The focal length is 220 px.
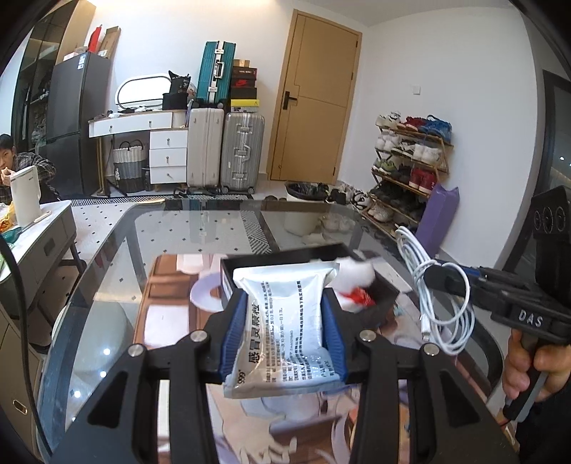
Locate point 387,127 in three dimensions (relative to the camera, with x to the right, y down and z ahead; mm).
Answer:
(875, -938, 1550)

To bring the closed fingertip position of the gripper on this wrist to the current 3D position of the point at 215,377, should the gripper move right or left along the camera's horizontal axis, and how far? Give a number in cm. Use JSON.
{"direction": "left", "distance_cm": 2.5}

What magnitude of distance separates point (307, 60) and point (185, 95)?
55.57 inches

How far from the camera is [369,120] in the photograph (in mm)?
2068

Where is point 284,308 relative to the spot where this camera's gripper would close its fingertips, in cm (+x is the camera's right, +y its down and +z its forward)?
(0.0, 0.4, -1.6)

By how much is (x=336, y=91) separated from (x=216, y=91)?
1463 mm

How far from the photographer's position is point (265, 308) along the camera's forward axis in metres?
0.116

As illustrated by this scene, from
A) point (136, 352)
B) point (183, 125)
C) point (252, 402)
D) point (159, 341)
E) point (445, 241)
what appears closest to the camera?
point (136, 352)

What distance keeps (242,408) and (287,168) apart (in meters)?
2.568

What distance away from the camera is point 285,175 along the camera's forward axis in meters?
2.577

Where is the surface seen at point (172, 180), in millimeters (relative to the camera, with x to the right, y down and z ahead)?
(-1003, -513, 1746)

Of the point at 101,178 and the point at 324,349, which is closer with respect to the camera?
the point at 324,349

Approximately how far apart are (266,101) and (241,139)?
72.2 cm

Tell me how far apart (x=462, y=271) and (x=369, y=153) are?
7.874ft

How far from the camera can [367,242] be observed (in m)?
0.519

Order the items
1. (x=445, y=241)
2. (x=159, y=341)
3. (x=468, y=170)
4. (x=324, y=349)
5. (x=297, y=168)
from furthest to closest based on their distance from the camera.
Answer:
(x=297, y=168) > (x=445, y=241) > (x=468, y=170) > (x=159, y=341) > (x=324, y=349)

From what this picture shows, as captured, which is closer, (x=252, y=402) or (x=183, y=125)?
(x=252, y=402)

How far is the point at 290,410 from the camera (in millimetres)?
160

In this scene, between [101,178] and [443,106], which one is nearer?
[443,106]

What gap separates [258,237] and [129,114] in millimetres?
1833

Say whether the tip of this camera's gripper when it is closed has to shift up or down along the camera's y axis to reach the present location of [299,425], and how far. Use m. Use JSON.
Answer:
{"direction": "down", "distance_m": 0.138}

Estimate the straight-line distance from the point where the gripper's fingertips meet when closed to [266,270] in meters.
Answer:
0.019

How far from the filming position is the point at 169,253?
1.157 ft

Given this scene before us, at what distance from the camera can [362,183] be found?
233.1 cm

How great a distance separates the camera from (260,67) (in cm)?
180.2

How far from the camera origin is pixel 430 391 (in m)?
0.045

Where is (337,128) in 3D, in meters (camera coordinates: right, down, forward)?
(0.649, -1.344, 2.422)
